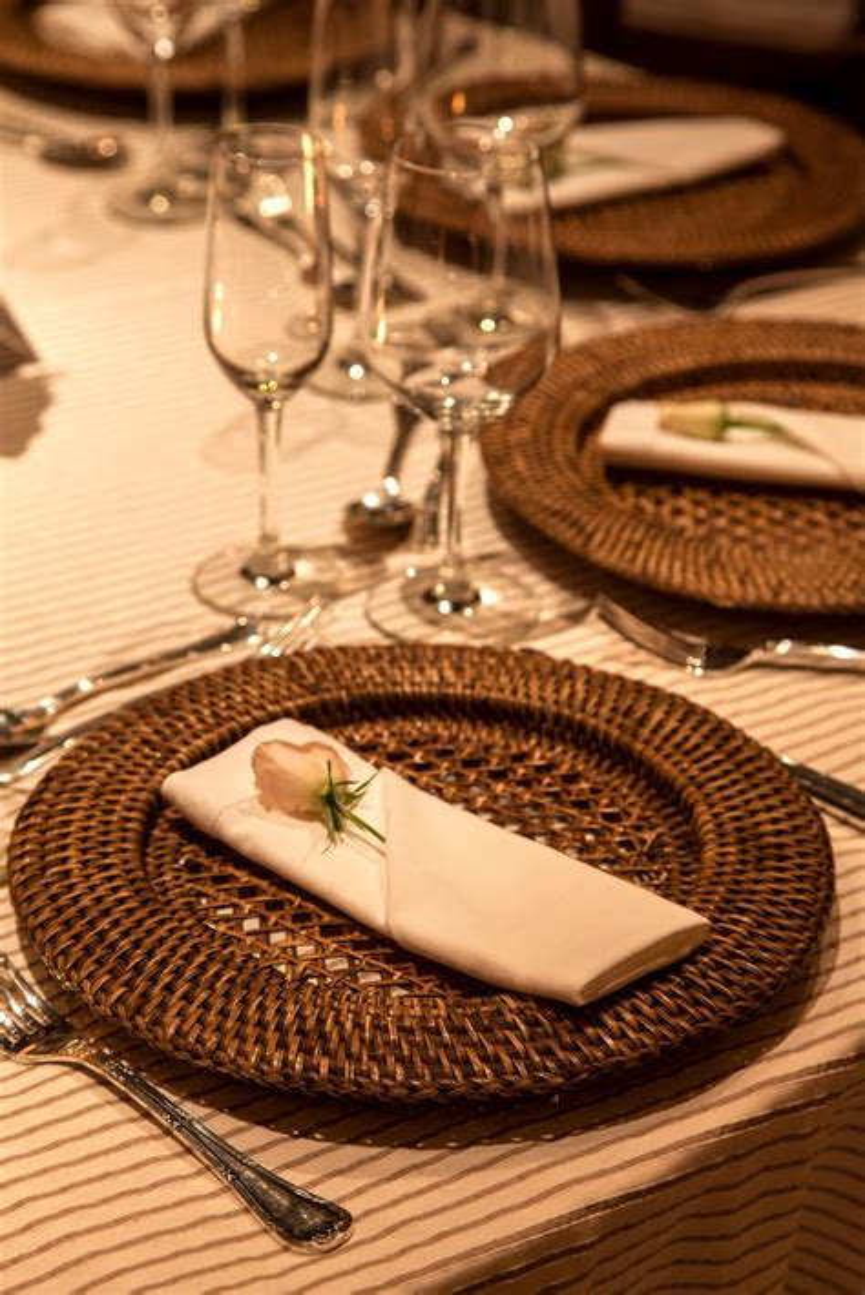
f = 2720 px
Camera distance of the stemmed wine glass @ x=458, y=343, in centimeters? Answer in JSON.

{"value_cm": 108.8}

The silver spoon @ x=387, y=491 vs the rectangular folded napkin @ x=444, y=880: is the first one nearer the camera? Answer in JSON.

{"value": false}

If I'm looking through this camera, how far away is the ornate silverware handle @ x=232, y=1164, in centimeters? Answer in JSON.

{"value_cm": 83.2}

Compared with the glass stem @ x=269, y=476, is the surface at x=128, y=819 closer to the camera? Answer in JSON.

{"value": true}

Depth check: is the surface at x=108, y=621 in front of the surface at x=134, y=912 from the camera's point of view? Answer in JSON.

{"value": false}

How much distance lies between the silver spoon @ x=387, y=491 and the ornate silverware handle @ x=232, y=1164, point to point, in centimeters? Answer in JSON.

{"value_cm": 42.9}

